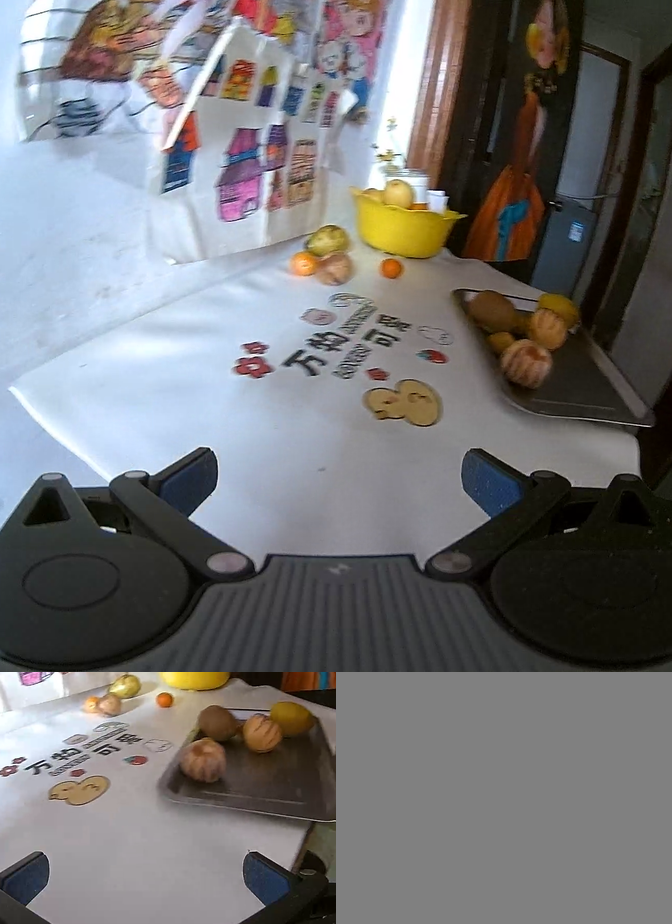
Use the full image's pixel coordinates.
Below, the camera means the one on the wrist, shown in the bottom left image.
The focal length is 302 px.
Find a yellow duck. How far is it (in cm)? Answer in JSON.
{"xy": [80, 789], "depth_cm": 34.1}
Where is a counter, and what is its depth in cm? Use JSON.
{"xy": [142, 839], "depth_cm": 26.7}
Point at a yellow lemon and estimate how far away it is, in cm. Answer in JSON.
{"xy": [291, 719], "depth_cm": 39.5}
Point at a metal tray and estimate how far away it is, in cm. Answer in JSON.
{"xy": [284, 791], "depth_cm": 31.2}
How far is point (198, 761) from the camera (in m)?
0.322
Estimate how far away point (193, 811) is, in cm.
29.7
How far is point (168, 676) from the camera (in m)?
0.656
